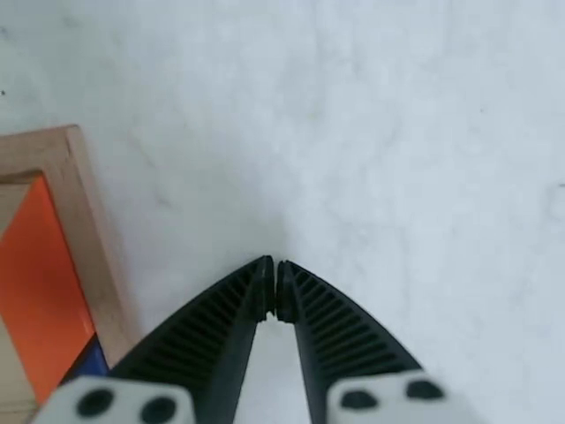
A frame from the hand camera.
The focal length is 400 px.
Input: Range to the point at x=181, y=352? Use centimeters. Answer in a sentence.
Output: The z-distance from the camera to the point at x=181, y=352 is 8 cm.
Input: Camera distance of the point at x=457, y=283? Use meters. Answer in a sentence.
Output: Along the camera's viewing axis, the point at x=457, y=283 is 0.13 m out.
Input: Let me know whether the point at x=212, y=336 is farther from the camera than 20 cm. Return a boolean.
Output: False
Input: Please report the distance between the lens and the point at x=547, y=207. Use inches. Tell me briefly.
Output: The point at x=547, y=207 sits 5 in from the camera.
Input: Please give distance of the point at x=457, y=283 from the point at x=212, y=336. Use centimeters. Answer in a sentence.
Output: distance from the point at x=457, y=283 to the point at x=212, y=336 is roughly 8 cm
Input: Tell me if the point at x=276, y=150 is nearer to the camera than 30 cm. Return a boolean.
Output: True
